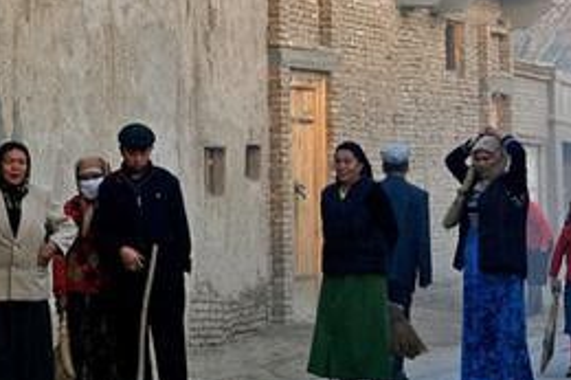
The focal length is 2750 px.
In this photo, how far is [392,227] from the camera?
16690 millimetres

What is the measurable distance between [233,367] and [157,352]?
7.15 meters

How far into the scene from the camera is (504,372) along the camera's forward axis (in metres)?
15.8

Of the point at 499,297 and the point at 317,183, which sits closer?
the point at 499,297

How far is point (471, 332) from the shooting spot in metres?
16.1

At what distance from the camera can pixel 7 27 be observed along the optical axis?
21069mm

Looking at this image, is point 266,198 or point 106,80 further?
point 266,198

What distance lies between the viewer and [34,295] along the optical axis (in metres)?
14.4

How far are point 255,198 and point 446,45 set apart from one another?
29.7 ft

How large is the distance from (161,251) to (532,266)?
18.4 metres

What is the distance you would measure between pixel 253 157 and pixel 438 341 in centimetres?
272

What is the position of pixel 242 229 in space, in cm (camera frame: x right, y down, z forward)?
(-44, 40, 2808)

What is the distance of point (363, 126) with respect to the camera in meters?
33.0

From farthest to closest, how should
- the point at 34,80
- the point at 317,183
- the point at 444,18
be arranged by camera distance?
the point at 444,18 > the point at 317,183 > the point at 34,80

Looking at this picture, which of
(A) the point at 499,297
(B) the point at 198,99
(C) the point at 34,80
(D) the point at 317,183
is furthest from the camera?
(D) the point at 317,183

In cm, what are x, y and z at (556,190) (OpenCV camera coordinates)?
(445, 0, 4523)

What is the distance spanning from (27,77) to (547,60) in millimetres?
35371

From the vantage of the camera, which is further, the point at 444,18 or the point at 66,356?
the point at 444,18

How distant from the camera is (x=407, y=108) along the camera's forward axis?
3478 centimetres

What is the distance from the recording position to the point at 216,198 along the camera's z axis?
2719 centimetres

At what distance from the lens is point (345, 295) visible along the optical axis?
16.8m

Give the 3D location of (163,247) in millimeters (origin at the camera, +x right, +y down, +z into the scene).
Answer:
(-721, 338, 16255)

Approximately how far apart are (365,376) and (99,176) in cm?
200
